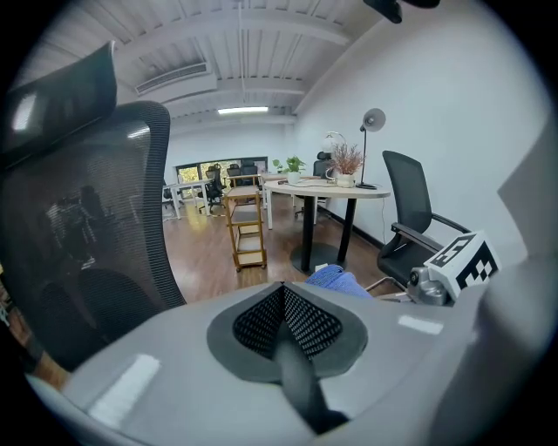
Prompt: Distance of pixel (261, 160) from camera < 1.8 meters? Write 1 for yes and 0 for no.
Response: 0

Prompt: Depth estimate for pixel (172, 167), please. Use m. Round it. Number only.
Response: 3.7

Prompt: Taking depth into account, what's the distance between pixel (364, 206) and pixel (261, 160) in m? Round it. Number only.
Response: 3.9

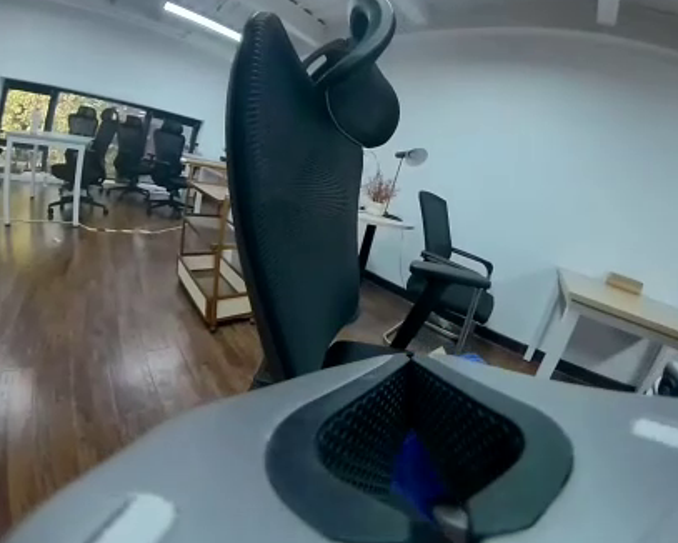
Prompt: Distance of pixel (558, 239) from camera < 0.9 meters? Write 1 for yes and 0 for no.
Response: 0

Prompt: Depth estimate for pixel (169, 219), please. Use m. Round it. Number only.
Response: 2.9

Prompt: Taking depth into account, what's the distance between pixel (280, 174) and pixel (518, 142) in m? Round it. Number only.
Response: 2.0

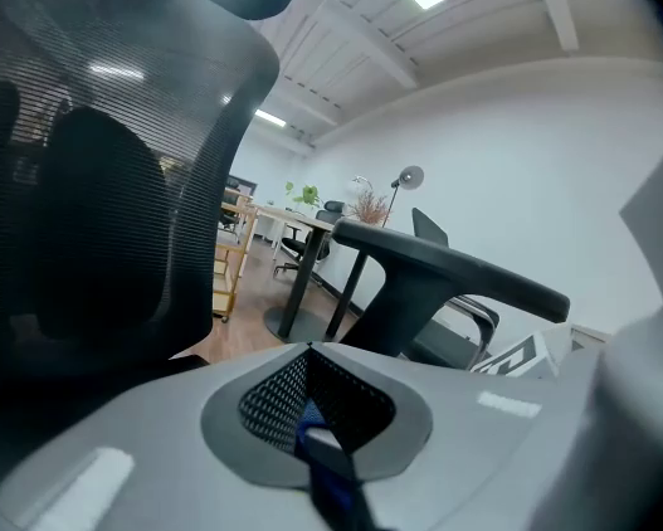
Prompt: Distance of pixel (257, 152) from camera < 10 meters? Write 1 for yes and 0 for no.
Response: 1

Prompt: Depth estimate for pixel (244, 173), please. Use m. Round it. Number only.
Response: 4.0

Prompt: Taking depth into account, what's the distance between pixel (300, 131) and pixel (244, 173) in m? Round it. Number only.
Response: 1.7

